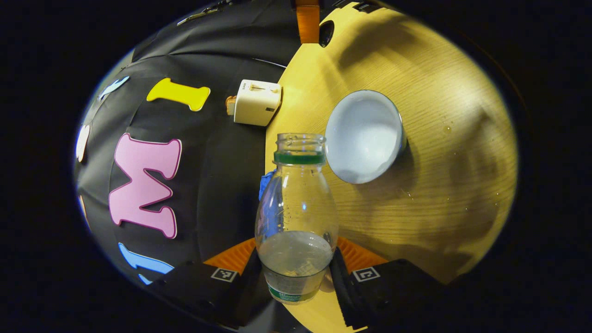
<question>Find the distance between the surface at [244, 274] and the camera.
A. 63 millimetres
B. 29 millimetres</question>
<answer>A</answer>
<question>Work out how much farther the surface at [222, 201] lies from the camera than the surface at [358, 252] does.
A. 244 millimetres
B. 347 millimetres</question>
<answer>B</answer>
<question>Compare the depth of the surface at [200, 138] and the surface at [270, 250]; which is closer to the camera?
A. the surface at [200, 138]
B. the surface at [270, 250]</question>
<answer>B</answer>
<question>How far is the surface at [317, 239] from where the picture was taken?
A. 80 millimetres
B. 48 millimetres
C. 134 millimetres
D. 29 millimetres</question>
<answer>A</answer>
